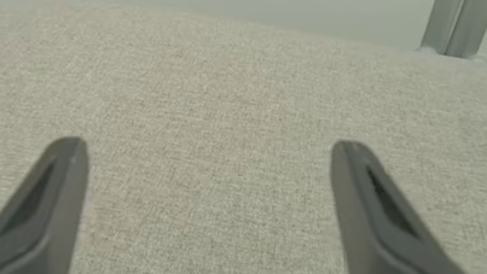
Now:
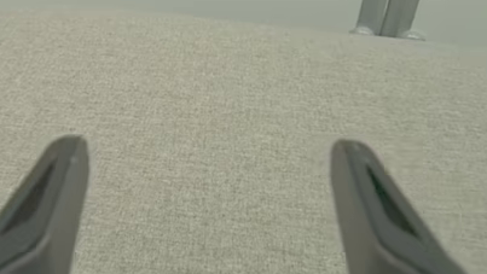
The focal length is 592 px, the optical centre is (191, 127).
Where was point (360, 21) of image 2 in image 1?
[425, 40]
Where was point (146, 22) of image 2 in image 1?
[216, 27]
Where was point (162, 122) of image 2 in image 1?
[232, 127]
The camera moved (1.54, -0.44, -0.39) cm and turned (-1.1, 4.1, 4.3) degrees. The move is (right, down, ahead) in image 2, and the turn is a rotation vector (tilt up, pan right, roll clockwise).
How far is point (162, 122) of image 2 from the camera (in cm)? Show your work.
In image 1: (232, 127)
Lens distortion: small
Corrected for the turn = (232, 127) rotated by (1.1, -4.1, -4.3) degrees = (189, 114)
Parallax in x = 189 - 162 = 27 px
Pixels from centre = 189 - 191 = -2 px
Depth = (focal length * move right - pixels from centre * move ahead) / parallax = (592 * 1.54 - (-2) * (-0.39)) / 27 = (911.68 - 0.78) / 27 = 910.9 / 27 = 33.7 cm
